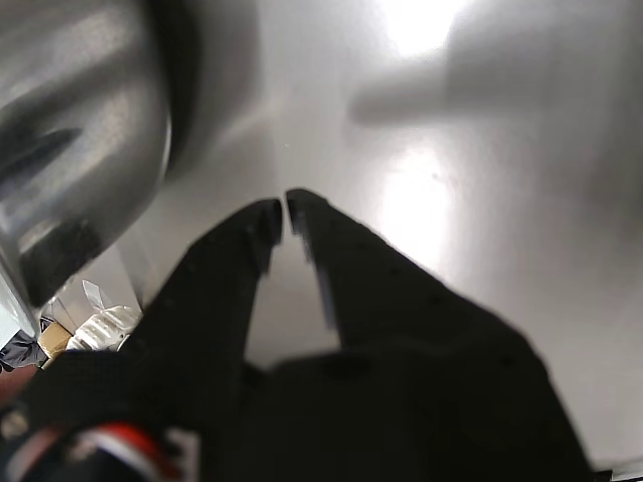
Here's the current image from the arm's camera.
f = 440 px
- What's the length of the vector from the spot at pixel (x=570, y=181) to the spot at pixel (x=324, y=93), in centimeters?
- 8.3 cm
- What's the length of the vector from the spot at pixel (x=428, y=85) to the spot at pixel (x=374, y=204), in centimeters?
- 5.1 cm
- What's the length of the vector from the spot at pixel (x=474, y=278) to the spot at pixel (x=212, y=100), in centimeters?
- 12.1 cm
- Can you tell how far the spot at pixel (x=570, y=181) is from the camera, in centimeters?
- 11.1 cm
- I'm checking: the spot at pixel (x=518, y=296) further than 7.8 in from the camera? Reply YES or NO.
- NO
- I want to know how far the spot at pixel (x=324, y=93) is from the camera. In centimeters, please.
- 13.5 cm
